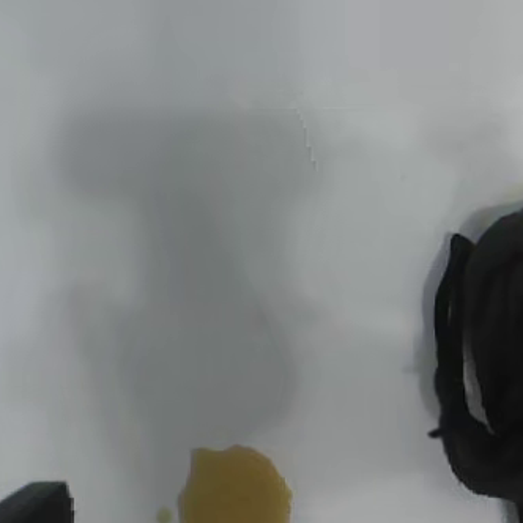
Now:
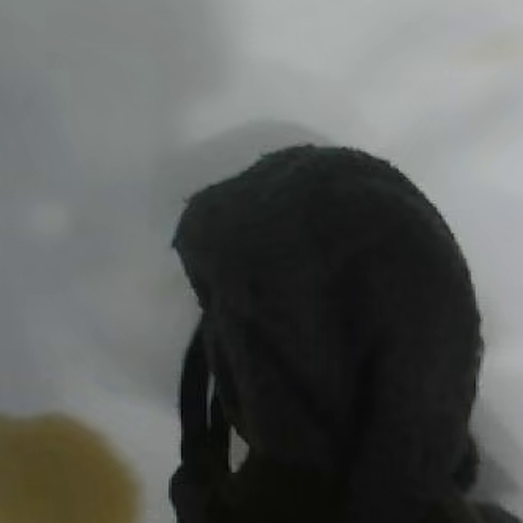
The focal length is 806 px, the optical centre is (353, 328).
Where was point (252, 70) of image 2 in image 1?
[357, 220]
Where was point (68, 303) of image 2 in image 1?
[244, 374]
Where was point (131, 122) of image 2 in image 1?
[283, 257]
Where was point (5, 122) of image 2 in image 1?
[207, 263]
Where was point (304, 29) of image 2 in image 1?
[388, 193]
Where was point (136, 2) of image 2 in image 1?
[286, 186]
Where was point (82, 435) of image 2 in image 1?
[252, 461]
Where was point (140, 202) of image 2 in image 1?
[289, 306]
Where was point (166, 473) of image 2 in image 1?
[306, 485]
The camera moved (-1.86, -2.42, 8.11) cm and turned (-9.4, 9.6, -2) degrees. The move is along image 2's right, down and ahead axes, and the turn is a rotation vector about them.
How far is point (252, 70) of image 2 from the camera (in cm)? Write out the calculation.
In image 1: (357, 220)
Lens distortion: small
With the camera's turn undone = (357, 220) rotated by (9.4, -9.6, 2) degrees = (225, 76)
Disparity in x = 225 − 252 = -27 px
Pixels from centre = 225 − 353 = -128 px
Depth = (focal length × move right − pixels from centre × move ahead) ÷ disparity = (806 × (-1.86) − (-128) × 8.11) ÷ (-27) = (-1499.16 − (-1038.08)) ÷ (-27) = -461.08 ÷ (-27) = 17.1 cm
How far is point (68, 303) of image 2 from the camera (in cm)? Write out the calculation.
In image 1: (244, 374)
Lens distortion: small
With the camera's turn undone = (244, 374) rotated by (9.4, -9.6, 2) degrees = (102, 234)
Disparity in y = 234 − 303 = -69 px
Pixels from centre = 234 − 328 = -94 px
Depth = (focal length × move down − pixels from centre × move ahead) ÷ disparity = (806 × (-2.42) − (-94) × 8.11) ÷ (-69) = (-1950.52 − (-762.34)) ÷ (-69) = -1188.18 ÷ (-69) = 17.2 cm
